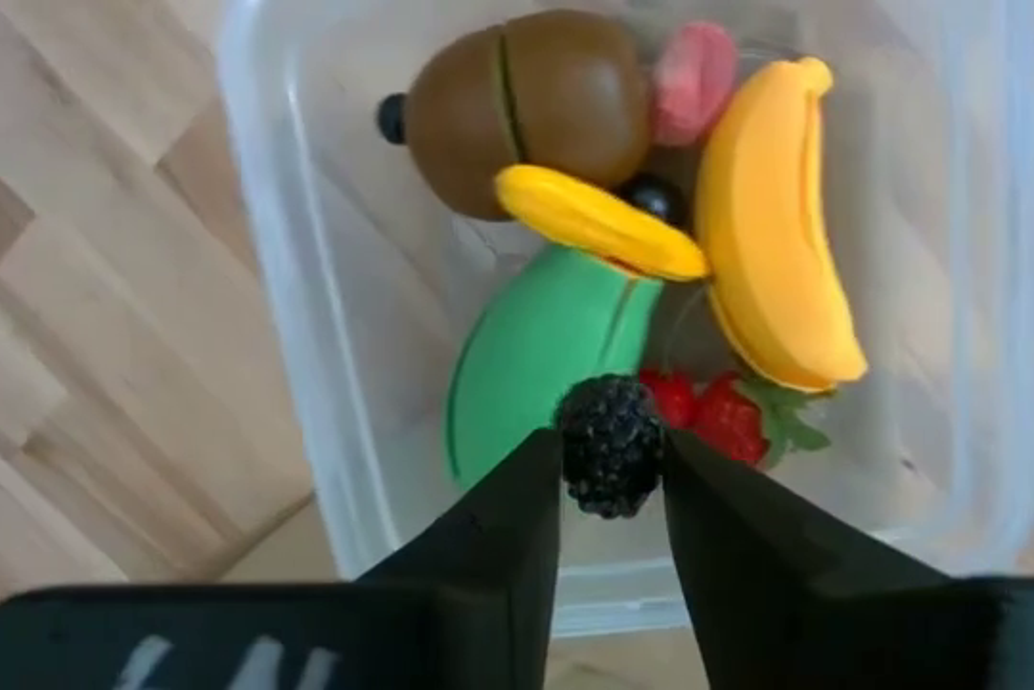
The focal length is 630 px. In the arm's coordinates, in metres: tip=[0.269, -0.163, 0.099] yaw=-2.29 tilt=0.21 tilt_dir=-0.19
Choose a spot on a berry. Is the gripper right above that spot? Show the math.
Berry: at (609, 424)
Where the gripper would land: (620, 451)
Gap right in the image ≈ -0.002 m
Gap up in the image ≈ 0.006 m
Image right, in the arm's axes = (cos(yaw), sin(yaw)) = (cos(-2.29), sin(-2.29)) = (-0.659, -0.752)
Image up, in the arm's axes = (-sin(yaw), cos(yaw)) = (0.752, -0.659)
Move = gap right · image right + gap up · image up = -0.002 · (-0.659, -0.752) + 0.006 · (0.752, -0.659) = (0.006, -0.002) m
New position = tip + move = (0.269, -0.163) + (0.006, -0.002) = (0.275, -0.165) m
Length of the move = √(0.006² + (-0.002)²) = 0.006 m
Lined up (within 0.02 m)? 0.006 < 0.02, so yes
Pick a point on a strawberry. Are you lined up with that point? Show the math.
Strawberry: at (749, 424)
Where the gripper would land: (620, 451)
Gap right in the image ≈ 0.040 m
Gap up in the image ≈ -0.022 m (measured parallel to the ground, though from here the point appears above the landing spot)
Image right, in the arm's axes = (cos(yaw), sin(yaw)) = (cos(-2.29), sin(-2.29)) = (-0.659, -0.752)
Image up, in the arm's axes = (-sin(yaw), cos(yaw)) = (0.752, -0.659)
Move = gap right · image right + gap up · image up = 0.040 · (-0.659, -0.752) + (-0.022) · (0.752, -0.659) = (-0.043, -0.016) m
New position = tip + move = (0.269, -0.163) + (-0.043, -0.016) = (0.226, -0.179) m
Length of the move = √((-0.043)² + (-0.016)²) = 0.046 m
Lined up (within 0.02 m)? 0.046 ≥ 0.02, so no
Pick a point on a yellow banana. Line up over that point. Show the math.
Yellow banana: at (780, 303)
Where the gripper would land: (620, 451)
Gap right in the image ≈ 0.043 m
Gap up in the image ≈ 0.018 m
Image right, in the arm's axes = (cos(yaw), sin(yaw)) = (cos(-2.29), sin(-2.29)) = (-0.659, -0.752)
Image up, in the arm's axes = (-sin(yaw), cos(yaw)) = (0.752, -0.659)
Move = gap right · image right + gap up · image up = 0.043 · (-0.659, -0.752) + 0.018 · (0.752, -0.659) = (-0.015, -0.044) m
New position = tip + move = (0.269, -0.163) + (-0.015, -0.044) = (0.254, -0.207) m
Length of the move = √((-0.015)² + (-0.044)²) = 0.046 m
Lined up to begin with (within 0.02 m)? 0.046 ≥ 0.02, so no
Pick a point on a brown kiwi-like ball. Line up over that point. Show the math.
Brown kiwi-like ball: at (460, 140)
Where the gripper would land: (620, 451)
Gap right in the image ≈ -0.042 m
Gap up in the image ≈ 0.060 m
Image right, in the arm's axes = (cos(yaw), sin(yaw)) = (cos(-2.29), sin(-2.29)) = (-0.659, -0.752)
Image up, in the arm's axes = (-sin(yaw), cos(yaw)) = (0.752, -0.659)
Move = gap right · image right + gap up · image up = -0.042 · (-0.659, -0.752) + 0.060 · (0.752, -0.659) = (0.073, -0.008) m
New position = tip + move = (0.269, -0.163) + (0.073, -0.008) = (0.342, -0.171) m
Length of the move = √(0.073² + (-0.008)²) = 0.073 m
Lined up to begin with (within 0.02 m)? 0.073 ≥ 0.02, so no
